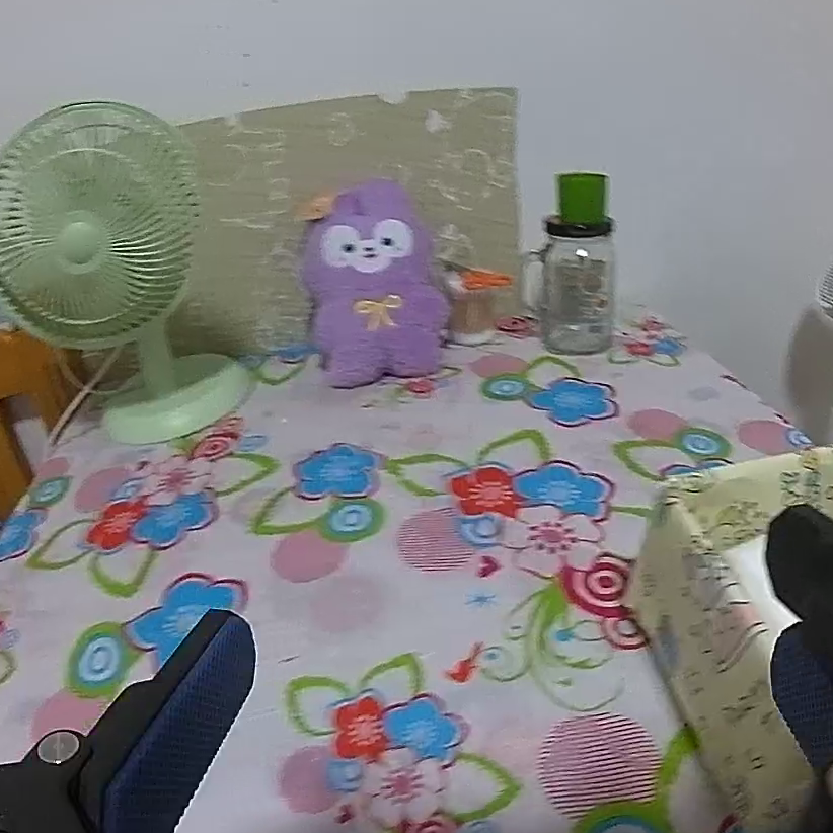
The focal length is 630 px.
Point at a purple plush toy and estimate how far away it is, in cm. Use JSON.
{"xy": [374, 288], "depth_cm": 59.2}
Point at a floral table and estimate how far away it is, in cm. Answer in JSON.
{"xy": [342, 541], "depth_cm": 41.0}
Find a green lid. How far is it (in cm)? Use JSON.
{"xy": [583, 200], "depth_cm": 58.8}
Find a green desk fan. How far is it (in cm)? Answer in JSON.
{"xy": [93, 237], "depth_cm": 39.0}
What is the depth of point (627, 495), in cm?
44.6
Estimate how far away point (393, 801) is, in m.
0.249
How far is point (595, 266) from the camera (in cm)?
61.8
